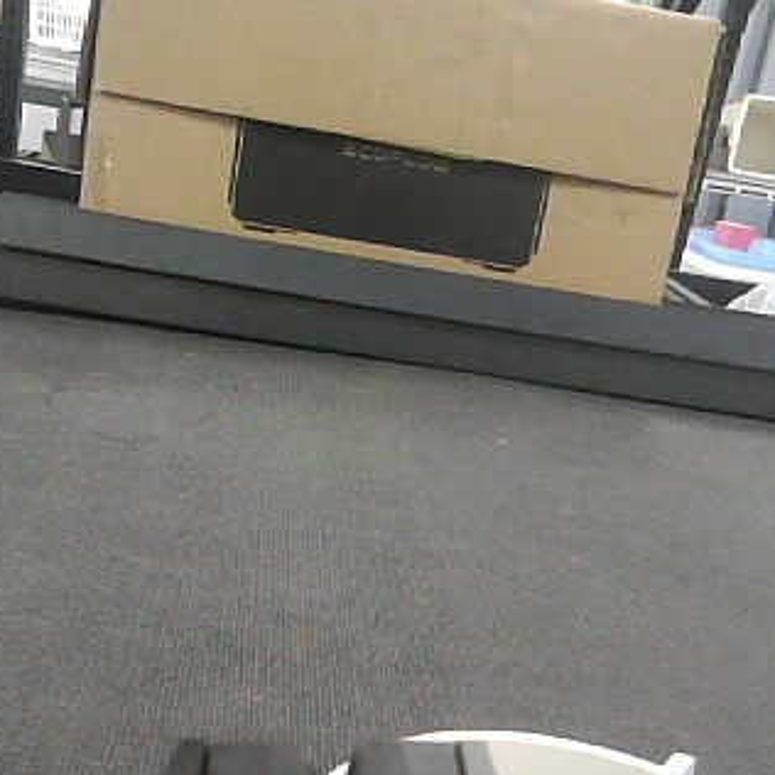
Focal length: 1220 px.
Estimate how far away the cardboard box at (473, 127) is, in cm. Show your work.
Actual size ≈ 47.8 cm
Opposite edges: (95, 58), (686, 166)
Size in pixels = √((686 - 95)² + (166 - 58)²) = 601 px
Depth = focal length × actual size / size in pixels = 1220 × 47.8 / 601 = 97.0 cm
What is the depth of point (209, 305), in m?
0.919
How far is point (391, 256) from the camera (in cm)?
100.2
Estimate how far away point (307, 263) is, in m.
0.905
